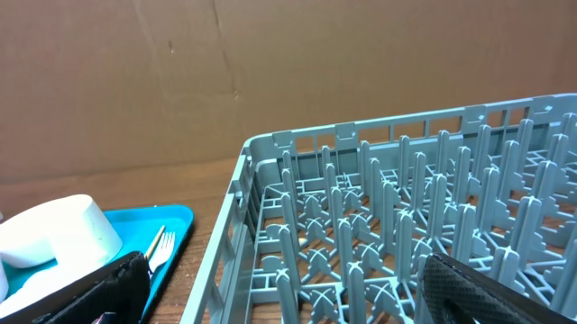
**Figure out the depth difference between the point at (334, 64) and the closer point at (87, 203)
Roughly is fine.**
18 cm, approximately.

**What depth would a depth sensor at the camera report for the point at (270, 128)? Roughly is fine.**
Estimated at 62 cm.

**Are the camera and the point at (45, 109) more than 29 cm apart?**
Yes.

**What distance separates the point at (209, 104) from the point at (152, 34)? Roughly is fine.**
I'd say 16 cm.

